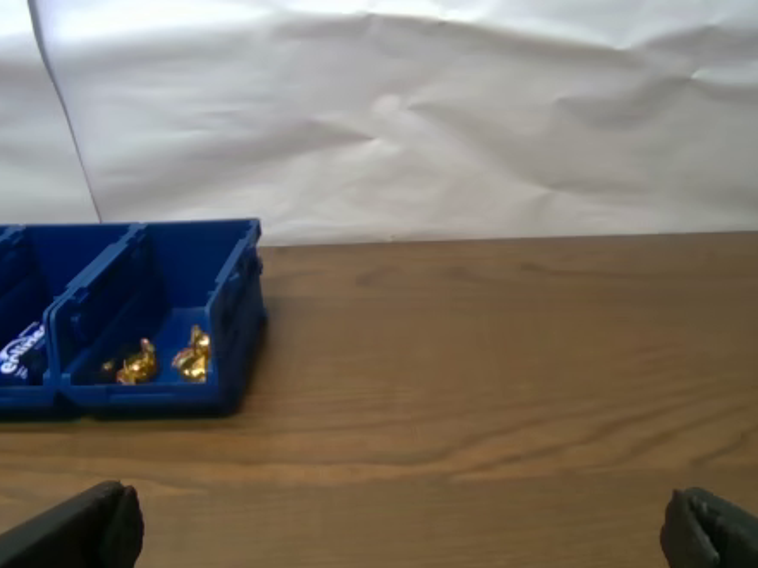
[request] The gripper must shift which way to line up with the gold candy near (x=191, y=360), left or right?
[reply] left
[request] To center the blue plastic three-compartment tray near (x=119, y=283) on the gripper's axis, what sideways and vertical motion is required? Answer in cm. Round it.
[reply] 21 cm to the left; 10 cm down
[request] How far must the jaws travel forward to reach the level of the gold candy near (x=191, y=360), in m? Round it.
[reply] 0.27 m
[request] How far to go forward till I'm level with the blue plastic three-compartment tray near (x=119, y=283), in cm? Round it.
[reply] 29 cm
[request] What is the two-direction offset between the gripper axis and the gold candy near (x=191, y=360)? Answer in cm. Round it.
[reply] 16 cm to the left; 15 cm down
